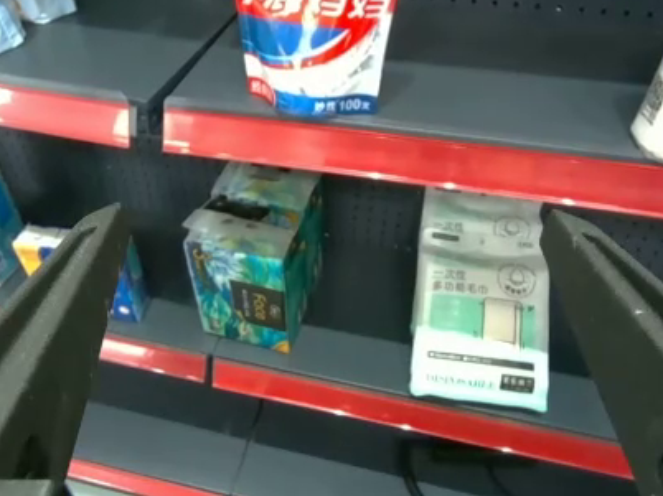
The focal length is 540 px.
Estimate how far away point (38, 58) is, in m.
0.532
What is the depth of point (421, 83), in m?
0.512
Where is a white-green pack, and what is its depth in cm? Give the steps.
Pixel: (480, 310)
Endpoints: (415, 296), (547, 304)
Size in the image = √((547 − 415)² + (304 − 296)²) = 132 px
Physical size ≈ 16.7 cm
Distance = focal length × physical size ÷ size in the image = 540 × 16.7 ÷ 132 = 68.3 cm
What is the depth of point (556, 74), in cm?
52.5
